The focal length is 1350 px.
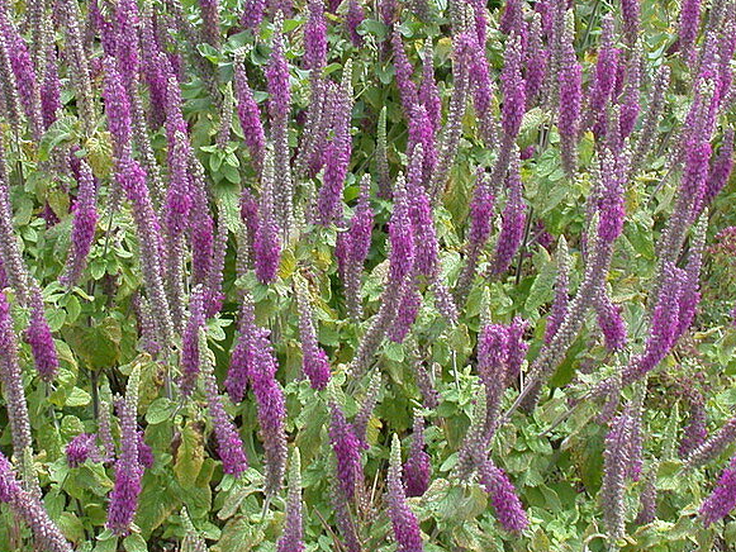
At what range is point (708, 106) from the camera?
102 inches

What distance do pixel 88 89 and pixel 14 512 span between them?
1.00m

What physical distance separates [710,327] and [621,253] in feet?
2.20

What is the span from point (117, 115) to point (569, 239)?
110cm

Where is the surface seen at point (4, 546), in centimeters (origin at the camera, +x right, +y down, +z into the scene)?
(-63, 47, 233)

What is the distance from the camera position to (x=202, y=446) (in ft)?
7.75

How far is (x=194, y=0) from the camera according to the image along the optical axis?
3.22m

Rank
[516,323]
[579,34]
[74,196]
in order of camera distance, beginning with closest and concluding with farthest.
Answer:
[516,323] → [74,196] → [579,34]

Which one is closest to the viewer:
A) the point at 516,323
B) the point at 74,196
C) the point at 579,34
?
the point at 516,323

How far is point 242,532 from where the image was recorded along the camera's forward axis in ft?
7.18

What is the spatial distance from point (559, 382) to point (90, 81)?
1235mm

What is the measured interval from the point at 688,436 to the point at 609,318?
41cm

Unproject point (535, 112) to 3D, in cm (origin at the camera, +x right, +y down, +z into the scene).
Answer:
(37, -36, 298)

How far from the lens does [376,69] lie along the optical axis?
3447 millimetres

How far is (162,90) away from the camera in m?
2.91

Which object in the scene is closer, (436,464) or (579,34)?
(436,464)

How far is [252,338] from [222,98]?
1.07 metres

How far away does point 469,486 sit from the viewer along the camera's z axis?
2.16 meters

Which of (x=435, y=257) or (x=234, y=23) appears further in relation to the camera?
(x=234, y=23)

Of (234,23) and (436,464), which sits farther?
(234,23)

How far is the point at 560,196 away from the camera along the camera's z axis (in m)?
2.83

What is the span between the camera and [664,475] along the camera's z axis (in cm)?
248

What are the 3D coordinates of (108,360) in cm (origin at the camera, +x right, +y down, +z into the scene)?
(-51, 17, 263)
